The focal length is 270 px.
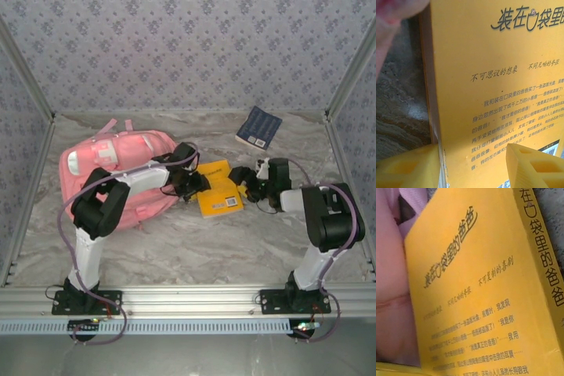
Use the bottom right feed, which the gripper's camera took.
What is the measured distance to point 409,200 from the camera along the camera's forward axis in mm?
218

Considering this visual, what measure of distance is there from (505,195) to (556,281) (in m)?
0.041

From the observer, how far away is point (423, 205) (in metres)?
0.218

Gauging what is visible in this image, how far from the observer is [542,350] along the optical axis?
0.102 m

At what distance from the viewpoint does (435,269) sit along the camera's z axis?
0.590ft

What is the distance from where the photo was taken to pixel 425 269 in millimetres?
196

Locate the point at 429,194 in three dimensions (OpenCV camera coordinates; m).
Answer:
(-0.034, -0.072, 0.222)

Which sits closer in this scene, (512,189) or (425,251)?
(512,189)

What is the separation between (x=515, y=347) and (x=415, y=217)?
155mm

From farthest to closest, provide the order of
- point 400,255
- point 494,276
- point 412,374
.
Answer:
point 400,255 → point 412,374 → point 494,276

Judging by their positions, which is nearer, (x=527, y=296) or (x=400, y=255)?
(x=527, y=296)

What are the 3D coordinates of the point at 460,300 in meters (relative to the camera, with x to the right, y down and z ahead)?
(-0.005, 0.010, 0.154)

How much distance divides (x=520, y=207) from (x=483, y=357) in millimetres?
76

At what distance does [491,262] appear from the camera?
0.124 meters

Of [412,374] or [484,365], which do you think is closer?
[484,365]

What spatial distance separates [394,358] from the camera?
230 millimetres

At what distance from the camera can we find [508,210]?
0.361 ft

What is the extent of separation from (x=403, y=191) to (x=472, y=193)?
0.342ft

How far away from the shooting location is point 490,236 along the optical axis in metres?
0.123

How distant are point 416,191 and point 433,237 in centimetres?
6.1

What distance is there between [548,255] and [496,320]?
40mm

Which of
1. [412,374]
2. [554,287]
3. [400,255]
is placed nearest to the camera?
[554,287]

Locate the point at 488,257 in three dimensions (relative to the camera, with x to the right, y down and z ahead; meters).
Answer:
(0.009, -0.012, 0.125)
